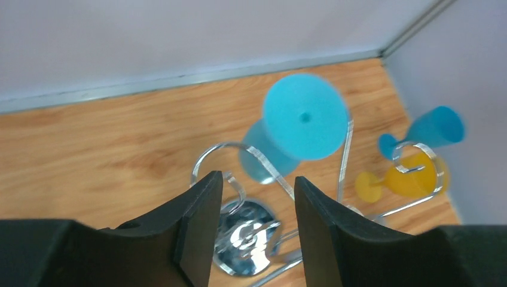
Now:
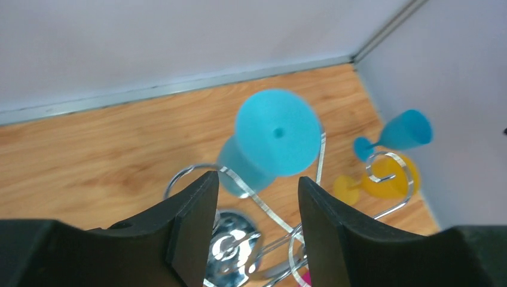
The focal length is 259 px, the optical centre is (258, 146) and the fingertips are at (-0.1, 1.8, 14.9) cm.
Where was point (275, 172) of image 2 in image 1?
[301, 156]
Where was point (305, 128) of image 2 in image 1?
[332, 114]
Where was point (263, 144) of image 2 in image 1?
[289, 128]
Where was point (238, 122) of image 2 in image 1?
[265, 106]
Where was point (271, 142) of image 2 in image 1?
[297, 126]
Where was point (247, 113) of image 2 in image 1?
[274, 96]
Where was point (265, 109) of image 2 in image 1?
[292, 93]
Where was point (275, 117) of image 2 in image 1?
[303, 101]
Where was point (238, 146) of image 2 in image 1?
[265, 129]
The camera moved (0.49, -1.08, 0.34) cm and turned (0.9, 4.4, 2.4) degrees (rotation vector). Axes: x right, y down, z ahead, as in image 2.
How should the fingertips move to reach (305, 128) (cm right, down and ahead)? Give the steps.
In image 1: (332, 114)
Lens distortion: small
Corrected for the turn = (332, 114) rotated by (-0.9, -4.4, -2.4) degrees = (310, 116)
Parallax in y = 116 − 128 = -12 px
Pixels from centre = 116 − 146 = -30 px
Depth = (focal length × move down − pixels from centre × move ahead) / parallax = (259 × (-1.08) − (-30) × 0.34) / (-12) = (-279.72 − (-10.2)) / (-12) = -269.52 / (-12) = 22.5 cm
Right of the camera = (x − centre x) × depth / focal length = (305 − 258) × 22.5 / 259 = 4.1 cm
Down from the camera = (y − centre y) × depth / focal length = (128 − 146) × 22.5 / 259 = -1.6 cm
From the fingertips = (right, down, depth) − fingertips = (4.1, -1.6, 22.5) − (-0.1, 1.8, 14.9) = (4.2, -3.4, 7.6) cm
Would closing now pinch that exact spot? no
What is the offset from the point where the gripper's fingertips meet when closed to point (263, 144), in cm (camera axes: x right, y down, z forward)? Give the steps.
In image 1: (289, 128)
Lens distortion: small
Corrected for the turn = (289, 128) rotated by (-0.9, -4.4, -2.4) degrees = (268, 131)
Parallax in y = 131 − 144 = -13 px
Pixels from centre = 131 − 146 = -15 px
Depth = (focal length × move down − pixels from centre × move ahead) / parallax = (259 × (-1.08) − (-15) × 0.34) / (-13) = (-279.72 − (-5.1)) / (-13) = -274.62 / (-13) = 21.1 cm
Right of the camera = (x − centre x) × depth / focal length = (263 − 258) × 21.1 / 259 = 0.4 cm
Down from the camera = (y − centre y) × depth / focal length = (144 − 146) × 21.1 / 259 = -0.2 cm
From the fingertips = (right, down, depth) − fingertips = (0.4, -0.2, 21.1) − (-0.1, 1.8, 14.9) = (0.5, -2.0, 6.2) cm
Would closing now pinch that exact spot? no
